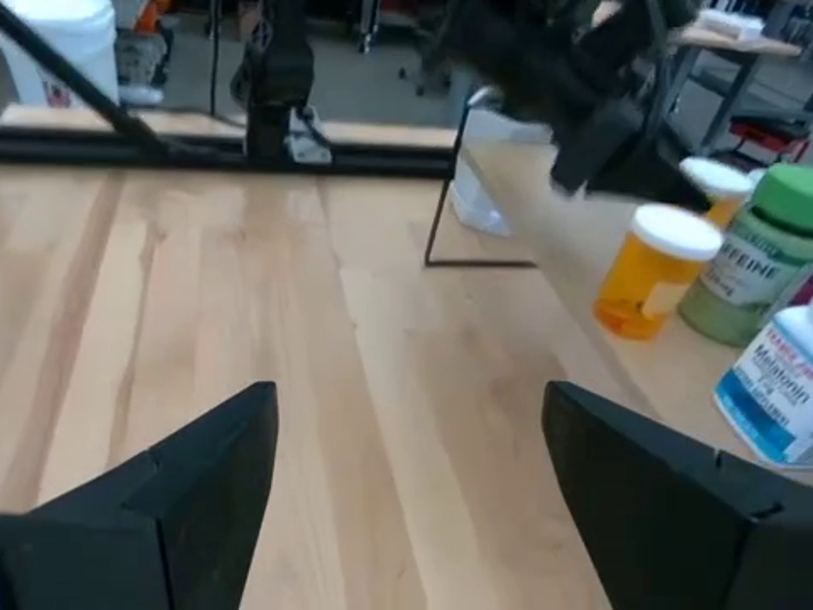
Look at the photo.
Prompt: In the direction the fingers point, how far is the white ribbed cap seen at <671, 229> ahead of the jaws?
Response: approximately 0.183 meters

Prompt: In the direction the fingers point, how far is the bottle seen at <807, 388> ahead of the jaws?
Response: approximately 0.105 meters

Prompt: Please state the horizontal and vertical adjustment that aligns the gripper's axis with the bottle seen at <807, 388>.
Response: 0.177 meters right, 0.054 meters down

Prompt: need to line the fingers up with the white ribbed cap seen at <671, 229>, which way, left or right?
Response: right

